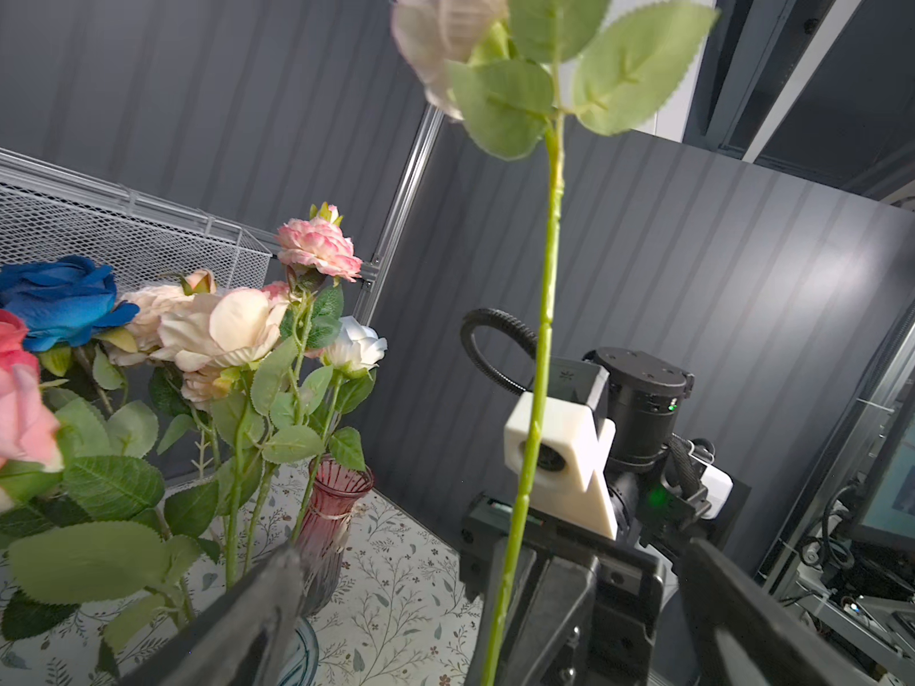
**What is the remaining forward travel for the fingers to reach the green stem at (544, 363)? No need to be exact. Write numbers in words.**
Six centimetres.

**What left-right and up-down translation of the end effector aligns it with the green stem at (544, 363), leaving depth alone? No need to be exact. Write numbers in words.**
Right: two centimetres and up: two centimetres.

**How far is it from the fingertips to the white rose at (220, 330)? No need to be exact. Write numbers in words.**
Twenty-six centimetres.

